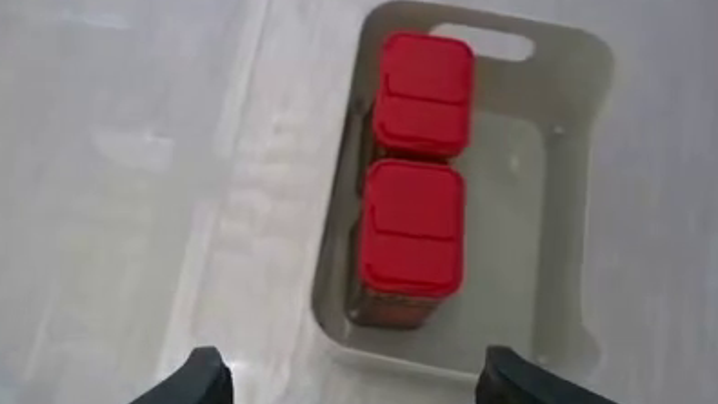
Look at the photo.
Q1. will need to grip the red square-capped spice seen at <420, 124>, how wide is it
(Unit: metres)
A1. Best guess: 0.046 m.

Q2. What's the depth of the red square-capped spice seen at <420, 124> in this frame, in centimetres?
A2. I'd say 28.7 cm.

